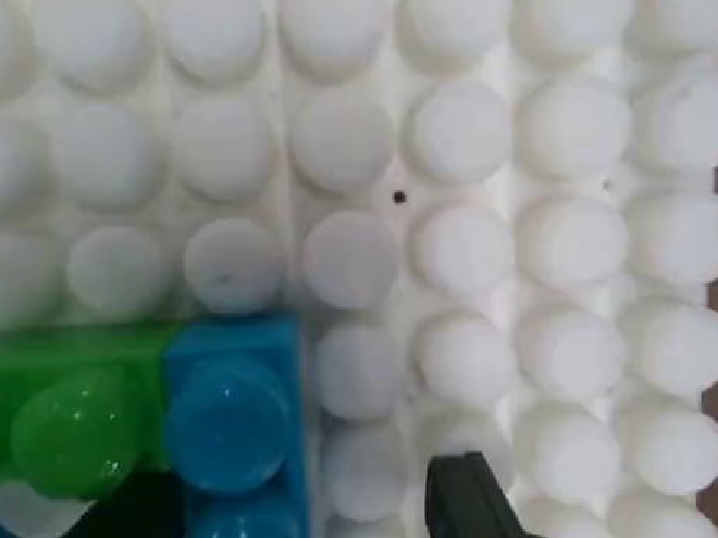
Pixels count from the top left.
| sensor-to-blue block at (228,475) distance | 4 in |
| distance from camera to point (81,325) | 6 in |
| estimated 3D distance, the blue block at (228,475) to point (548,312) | 4 in |
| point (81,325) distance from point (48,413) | 2 in |
